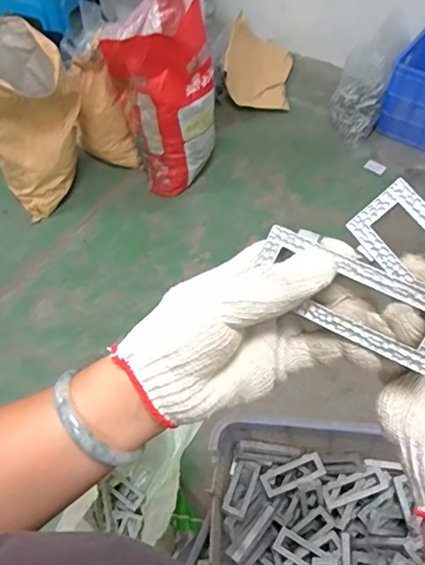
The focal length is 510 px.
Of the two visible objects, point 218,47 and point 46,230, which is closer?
point 46,230

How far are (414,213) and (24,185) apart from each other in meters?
1.66

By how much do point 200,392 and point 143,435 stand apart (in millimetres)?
46

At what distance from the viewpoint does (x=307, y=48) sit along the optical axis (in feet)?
7.75

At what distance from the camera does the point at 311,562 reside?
0.85 metres

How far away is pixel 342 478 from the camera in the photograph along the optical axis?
35.32 inches

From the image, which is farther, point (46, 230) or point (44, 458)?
point (46, 230)

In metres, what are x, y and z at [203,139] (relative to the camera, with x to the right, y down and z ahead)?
(-0.031, -0.486, 1.780)

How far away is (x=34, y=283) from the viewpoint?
1665 mm

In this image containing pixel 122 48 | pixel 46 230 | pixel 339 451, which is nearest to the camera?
pixel 339 451

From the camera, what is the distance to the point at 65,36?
2.22 m

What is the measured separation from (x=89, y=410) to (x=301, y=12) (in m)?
2.44

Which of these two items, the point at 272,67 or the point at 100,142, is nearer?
the point at 100,142

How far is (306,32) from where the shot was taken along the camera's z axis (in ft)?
7.68

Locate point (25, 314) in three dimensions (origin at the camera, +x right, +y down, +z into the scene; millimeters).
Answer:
(-597, 105, 1628)

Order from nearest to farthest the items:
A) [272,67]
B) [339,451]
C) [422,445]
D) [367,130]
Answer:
[422,445] < [339,451] < [367,130] < [272,67]

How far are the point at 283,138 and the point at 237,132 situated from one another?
17.2 cm

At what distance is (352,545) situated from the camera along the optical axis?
0.85m

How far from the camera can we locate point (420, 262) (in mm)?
311

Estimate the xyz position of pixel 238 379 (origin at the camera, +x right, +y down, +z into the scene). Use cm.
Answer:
(1.5, 5.7, 29.4)

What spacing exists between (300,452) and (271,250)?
0.69 m

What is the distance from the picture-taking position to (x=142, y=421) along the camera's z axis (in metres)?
0.29

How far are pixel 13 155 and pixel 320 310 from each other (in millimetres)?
1641
